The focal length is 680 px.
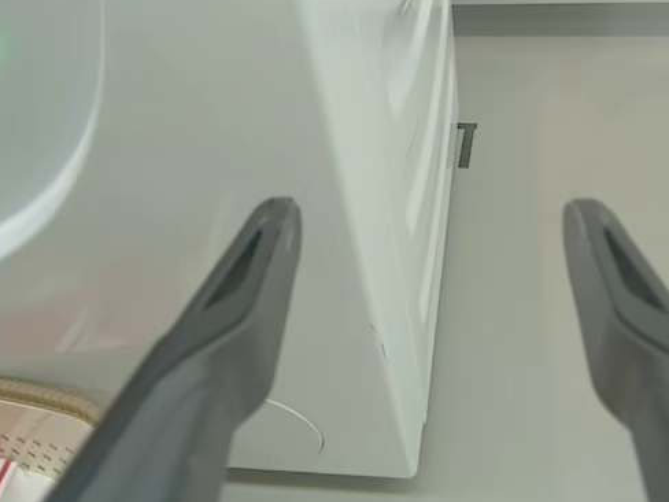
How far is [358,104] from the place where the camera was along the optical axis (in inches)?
11.28

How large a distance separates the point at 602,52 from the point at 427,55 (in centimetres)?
42.3

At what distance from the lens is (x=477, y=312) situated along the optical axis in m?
0.563

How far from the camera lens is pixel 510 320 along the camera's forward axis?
1.807 ft

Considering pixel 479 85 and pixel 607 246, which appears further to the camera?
pixel 479 85

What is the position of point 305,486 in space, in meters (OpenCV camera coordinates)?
(-0.020, 0.164, 0.486)

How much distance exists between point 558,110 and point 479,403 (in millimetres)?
394

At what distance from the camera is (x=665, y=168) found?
2.112ft

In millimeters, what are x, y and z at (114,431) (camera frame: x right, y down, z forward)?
(-22, 18, 72)

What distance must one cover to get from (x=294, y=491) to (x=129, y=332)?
18.8 centimetres

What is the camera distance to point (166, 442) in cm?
6.9

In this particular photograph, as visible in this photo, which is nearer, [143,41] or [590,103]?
[143,41]

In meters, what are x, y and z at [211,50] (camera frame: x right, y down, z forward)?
(-0.043, -0.071, 0.236)

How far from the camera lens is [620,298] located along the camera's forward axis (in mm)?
89

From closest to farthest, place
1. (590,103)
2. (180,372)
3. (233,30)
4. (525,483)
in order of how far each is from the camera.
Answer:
(180,372) → (233,30) → (525,483) → (590,103)

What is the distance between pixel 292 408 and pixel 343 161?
18.9 cm

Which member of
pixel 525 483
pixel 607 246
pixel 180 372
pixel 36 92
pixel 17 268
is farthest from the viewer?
pixel 525 483

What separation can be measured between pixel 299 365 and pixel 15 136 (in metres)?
0.177

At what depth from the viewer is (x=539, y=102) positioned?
0.760 metres

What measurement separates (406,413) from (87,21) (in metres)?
0.280

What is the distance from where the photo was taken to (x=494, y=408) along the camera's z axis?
0.498 m

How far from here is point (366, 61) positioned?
302 millimetres
